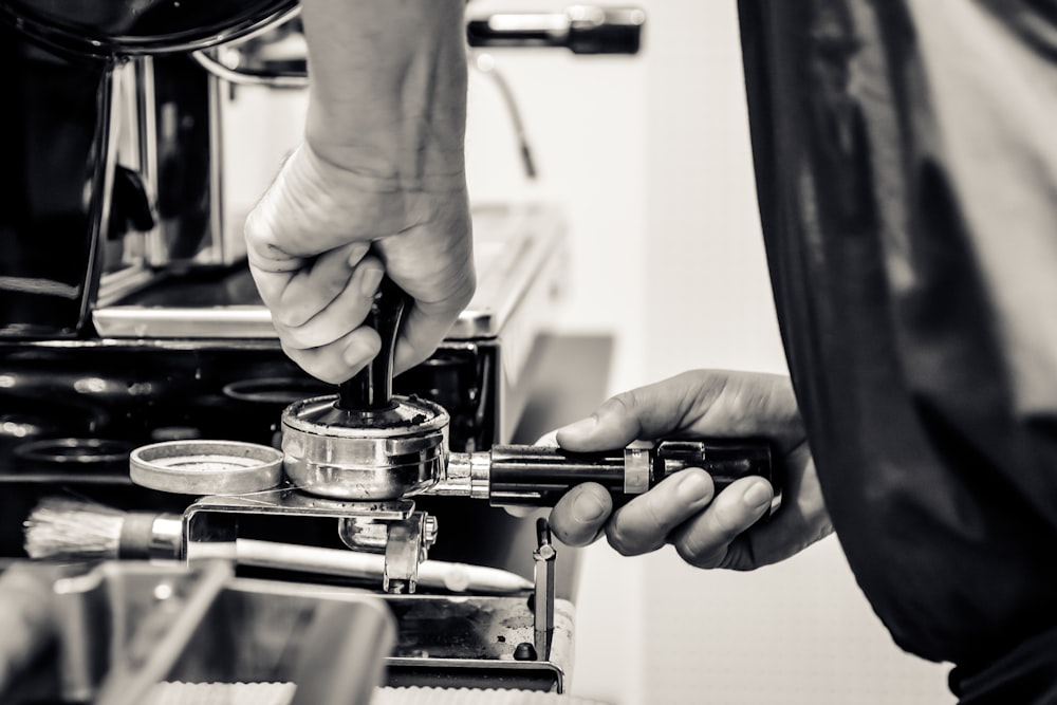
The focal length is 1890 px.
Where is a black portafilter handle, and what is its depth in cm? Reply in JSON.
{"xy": [622, 468], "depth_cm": 78.1}
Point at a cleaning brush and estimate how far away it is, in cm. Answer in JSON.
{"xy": [166, 543], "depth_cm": 77.1}
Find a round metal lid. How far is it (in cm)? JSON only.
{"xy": [206, 467], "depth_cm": 77.8}
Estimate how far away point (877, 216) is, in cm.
67.2
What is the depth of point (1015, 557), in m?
0.665
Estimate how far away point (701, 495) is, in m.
0.786
